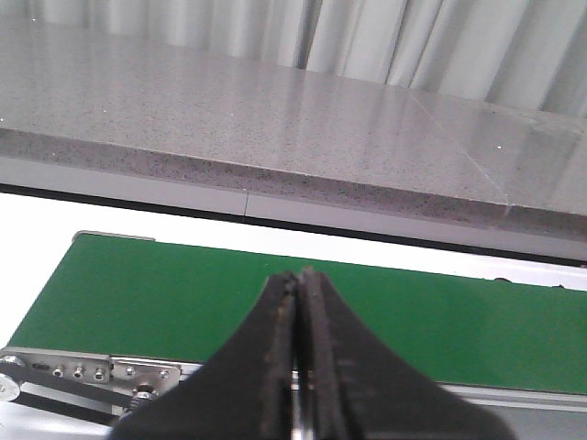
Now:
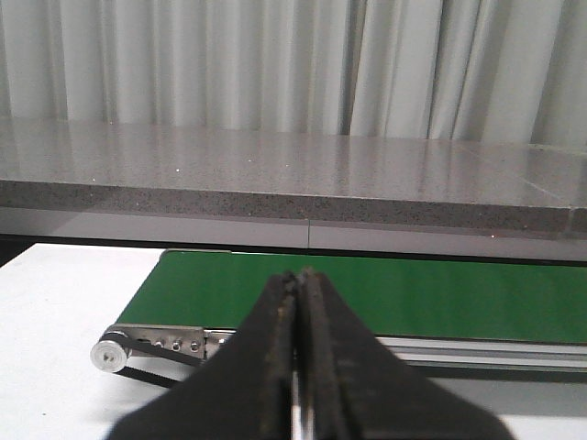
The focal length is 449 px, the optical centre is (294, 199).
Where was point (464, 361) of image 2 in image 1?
hidden
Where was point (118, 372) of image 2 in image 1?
[12, 401]
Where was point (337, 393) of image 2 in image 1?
on the gripper
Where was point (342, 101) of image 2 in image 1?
[302, 30]
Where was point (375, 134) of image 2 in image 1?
[333, 71]
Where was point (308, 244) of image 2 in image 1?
[245, 211]
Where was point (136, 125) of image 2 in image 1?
[64, 26]
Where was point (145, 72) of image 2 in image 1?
out of view
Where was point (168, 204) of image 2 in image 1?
[90, 158]
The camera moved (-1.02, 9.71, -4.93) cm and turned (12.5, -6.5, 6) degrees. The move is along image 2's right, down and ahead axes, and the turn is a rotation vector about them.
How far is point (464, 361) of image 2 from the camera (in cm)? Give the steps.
Match in image 1: hidden, so can't triangulate
Depth: about 37.2 cm
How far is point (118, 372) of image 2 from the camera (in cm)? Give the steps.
Match in image 1: (12, 401)
Lens distortion: small
Without the rotation = (12, 401) rotated by (-12.5, 6.5, -6) degrees = (75, 545)
Parallax in y = 545 - 372 = 173 px
Pixels from centre = 545 - 199 = 346 px
Depth = (focal length * move down - pixels from centre * move ahead) / parallax = (449 * 9.71 - 346 * (-4.93)) / 173 = (4359.79 - (-1705.78)) / 173 = 6065.57 / 173 = 35.1 cm
